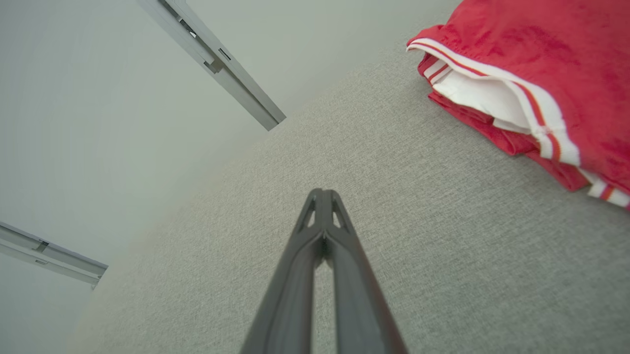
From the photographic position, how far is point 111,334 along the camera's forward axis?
346 mm

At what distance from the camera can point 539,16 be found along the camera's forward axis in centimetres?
14.3

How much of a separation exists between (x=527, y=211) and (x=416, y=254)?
0.064 meters

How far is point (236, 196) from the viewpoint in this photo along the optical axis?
34.9cm

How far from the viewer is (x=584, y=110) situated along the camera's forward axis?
0.372 feet

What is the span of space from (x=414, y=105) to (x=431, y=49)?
0.052m

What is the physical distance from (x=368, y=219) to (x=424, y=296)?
64mm

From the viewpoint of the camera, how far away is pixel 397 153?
20.7 centimetres

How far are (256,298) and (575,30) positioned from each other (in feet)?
0.932

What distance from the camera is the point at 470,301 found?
0.122 m

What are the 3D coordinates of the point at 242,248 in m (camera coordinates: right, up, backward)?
(-0.075, -0.079, -0.259)

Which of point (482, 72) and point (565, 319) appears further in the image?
point (482, 72)

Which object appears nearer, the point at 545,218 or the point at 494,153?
the point at 545,218

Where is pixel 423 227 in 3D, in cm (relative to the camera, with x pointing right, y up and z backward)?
(7.2, -3.4, -15.8)

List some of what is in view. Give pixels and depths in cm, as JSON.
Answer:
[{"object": "garment", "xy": [541, 63], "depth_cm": 14.1}]

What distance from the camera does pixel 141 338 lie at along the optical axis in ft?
0.936

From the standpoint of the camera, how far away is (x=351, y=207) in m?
0.201

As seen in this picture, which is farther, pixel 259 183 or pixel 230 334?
pixel 259 183
